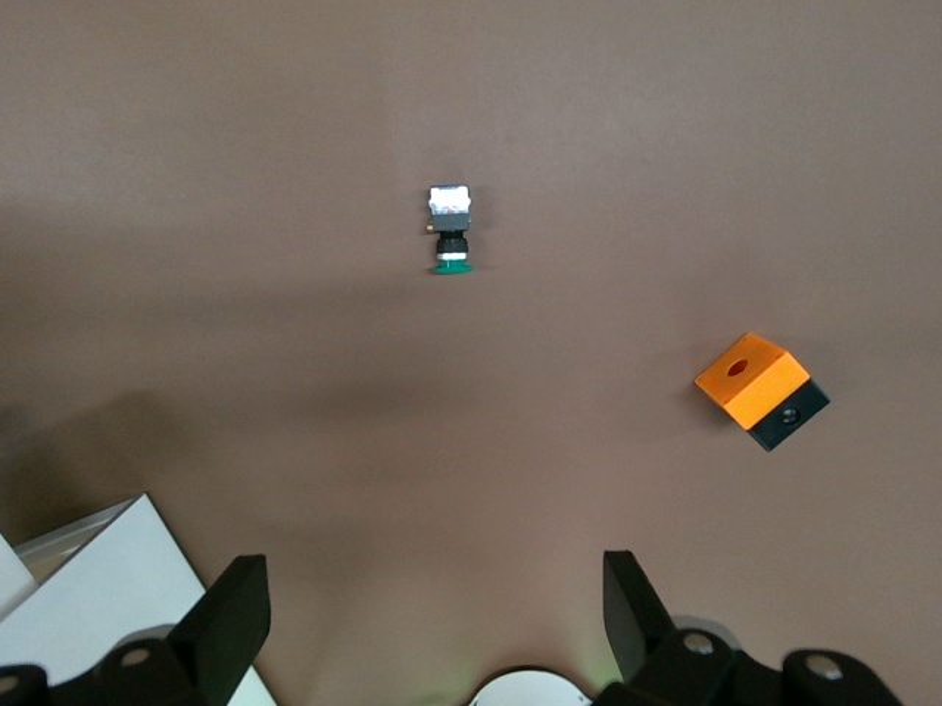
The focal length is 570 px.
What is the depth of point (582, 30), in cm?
48.3
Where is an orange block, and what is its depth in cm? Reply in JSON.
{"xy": [757, 374], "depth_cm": 49.9}
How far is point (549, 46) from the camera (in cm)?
48.7
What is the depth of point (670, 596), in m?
0.651
